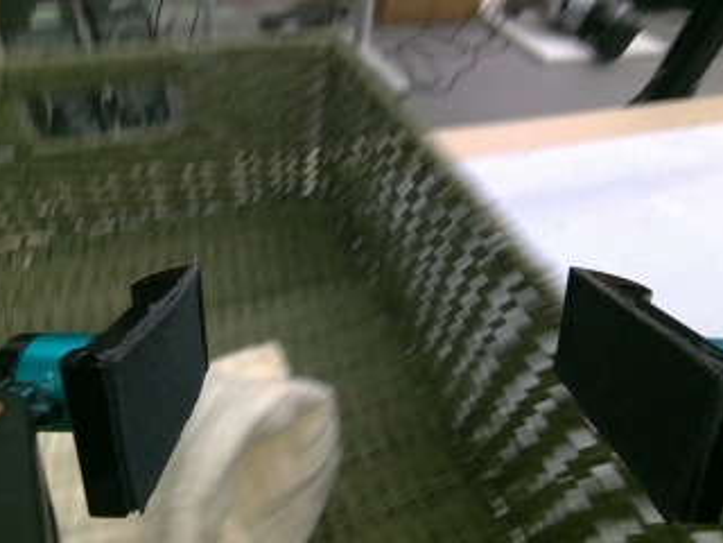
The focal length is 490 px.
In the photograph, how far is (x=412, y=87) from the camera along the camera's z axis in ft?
6.320

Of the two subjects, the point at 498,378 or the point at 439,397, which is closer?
the point at 498,378

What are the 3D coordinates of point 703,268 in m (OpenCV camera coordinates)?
(0.248, -0.002, 0.368)

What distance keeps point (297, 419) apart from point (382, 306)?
11.7cm

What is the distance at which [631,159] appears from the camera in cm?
46.0

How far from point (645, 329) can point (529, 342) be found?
0.333 ft

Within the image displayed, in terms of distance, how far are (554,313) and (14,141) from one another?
272mm

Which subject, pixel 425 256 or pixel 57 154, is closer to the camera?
pixel 425 256

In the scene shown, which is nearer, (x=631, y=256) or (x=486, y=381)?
(x=486, y=381)

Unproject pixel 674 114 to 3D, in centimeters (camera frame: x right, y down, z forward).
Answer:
(34.7, -17.5, 56.1)

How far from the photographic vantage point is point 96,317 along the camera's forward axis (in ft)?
0.871

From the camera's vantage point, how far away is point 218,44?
0.257 m

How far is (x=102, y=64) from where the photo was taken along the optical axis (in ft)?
0.777

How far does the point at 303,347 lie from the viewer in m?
0.269

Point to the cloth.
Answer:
(251, 451)

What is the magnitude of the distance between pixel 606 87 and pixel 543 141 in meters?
1.964

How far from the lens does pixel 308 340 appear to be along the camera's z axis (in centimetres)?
27.2

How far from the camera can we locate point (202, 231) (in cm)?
31.7
